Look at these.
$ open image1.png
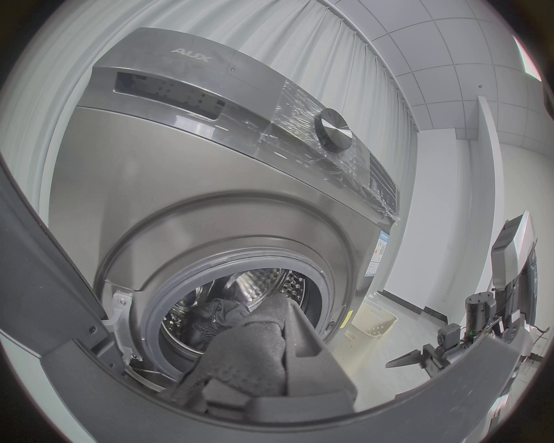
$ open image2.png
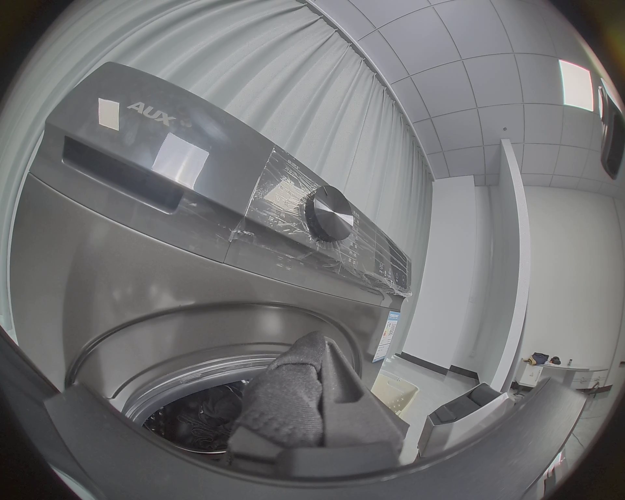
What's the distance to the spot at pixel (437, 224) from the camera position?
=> Approximately 222.4 cm
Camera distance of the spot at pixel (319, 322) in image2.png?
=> Approximately 20.2 cm
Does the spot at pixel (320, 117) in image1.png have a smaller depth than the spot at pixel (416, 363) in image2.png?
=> Yes
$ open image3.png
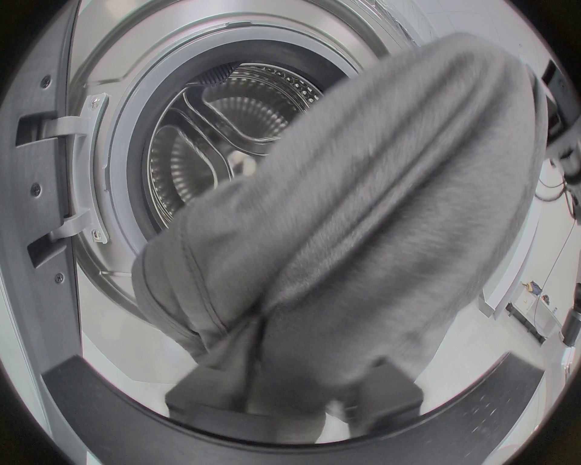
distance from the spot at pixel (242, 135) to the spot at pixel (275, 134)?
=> Approximately 9.0 cm
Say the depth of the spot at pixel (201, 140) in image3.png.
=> Approximately 31.2 cm
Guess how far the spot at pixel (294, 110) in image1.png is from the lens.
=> Approximately 14.8 cm
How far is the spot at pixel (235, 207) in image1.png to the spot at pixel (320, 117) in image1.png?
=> Approximately 14.7 cm
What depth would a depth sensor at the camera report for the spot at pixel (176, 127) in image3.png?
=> Approximately 27.9 cm
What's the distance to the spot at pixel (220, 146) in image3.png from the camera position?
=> Approximately 33.5 cm
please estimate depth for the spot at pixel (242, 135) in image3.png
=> Approximately 34.4 cm
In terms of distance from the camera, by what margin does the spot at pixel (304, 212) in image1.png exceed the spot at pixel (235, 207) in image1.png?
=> Approximately 4.1 cm
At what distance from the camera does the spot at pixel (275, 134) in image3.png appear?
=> Approximately 38.3 cm
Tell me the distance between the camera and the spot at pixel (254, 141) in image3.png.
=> Approximately 36.0 cm
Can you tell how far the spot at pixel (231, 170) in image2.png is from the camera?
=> Approximately 11.9 cm
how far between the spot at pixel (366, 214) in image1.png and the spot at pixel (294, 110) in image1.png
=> Approximately 21.3 cm
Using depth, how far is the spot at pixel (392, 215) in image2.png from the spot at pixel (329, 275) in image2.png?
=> Approximately 142.8 cm
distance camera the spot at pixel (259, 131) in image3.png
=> Approximately 35.9 cm
